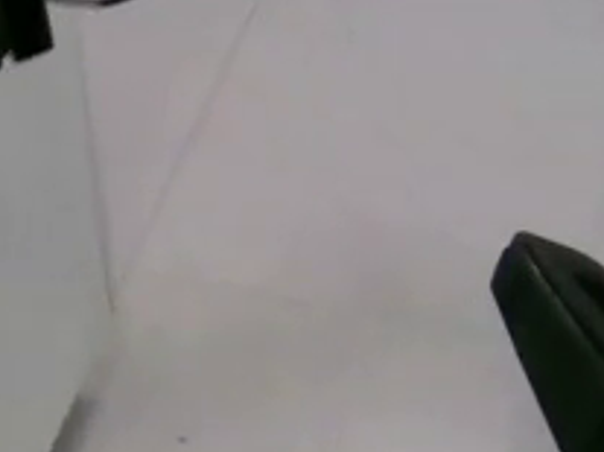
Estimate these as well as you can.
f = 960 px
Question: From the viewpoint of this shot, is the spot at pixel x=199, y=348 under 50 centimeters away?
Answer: No.

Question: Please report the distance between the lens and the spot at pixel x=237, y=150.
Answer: 130.3 centimeters.

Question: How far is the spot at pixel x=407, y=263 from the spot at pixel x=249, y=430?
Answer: 29.3 centimeters.

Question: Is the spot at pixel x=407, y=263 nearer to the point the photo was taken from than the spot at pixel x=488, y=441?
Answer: No.

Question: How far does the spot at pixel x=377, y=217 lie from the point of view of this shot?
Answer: 120.9 centimeters.

